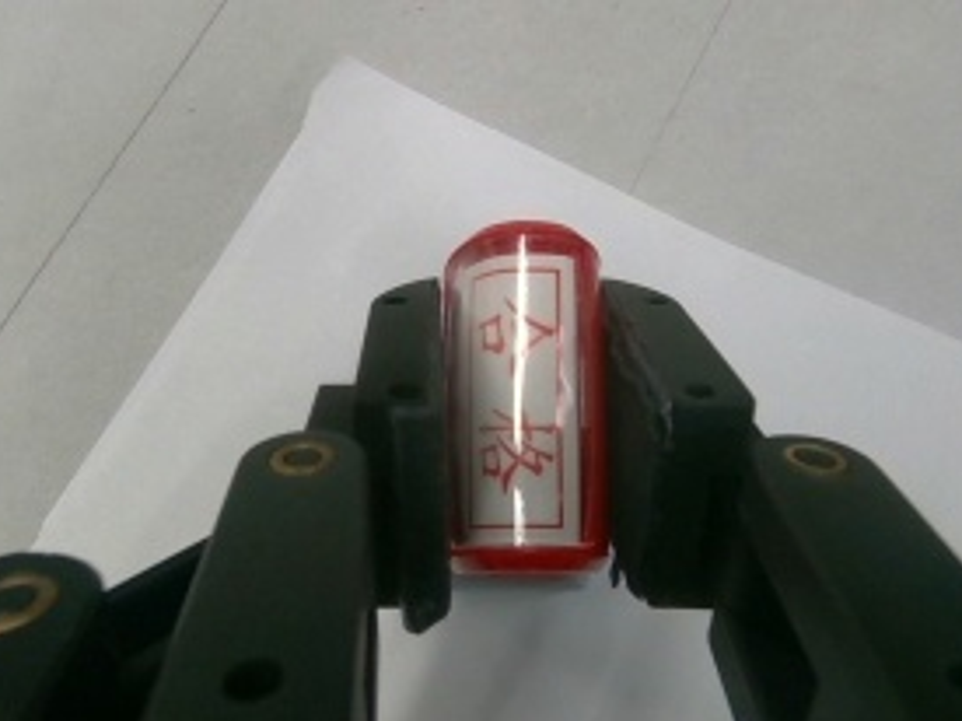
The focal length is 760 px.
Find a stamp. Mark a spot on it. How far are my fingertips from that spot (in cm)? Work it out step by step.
Where the fingertips would meet: at (499, 387), depth ~ 10.8 cm
Stamp: at (522, 393), depth ~ 10.3 cm
Ahead = object depth - fingertip depth = 10.3 - 10.8 = -0.5 cm
Right of the fingertips ~ 0.3 cm
Down from the fingertips ~ 0.1 cm
Total distance = sqrt(ahead**2 + right**2 + down**2) = sqrt((-0.5)**2 + 0.3**2 + 0.1**2) = 0.6 cm
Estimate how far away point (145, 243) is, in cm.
14.3
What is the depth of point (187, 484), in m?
0.132
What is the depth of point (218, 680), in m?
0.053
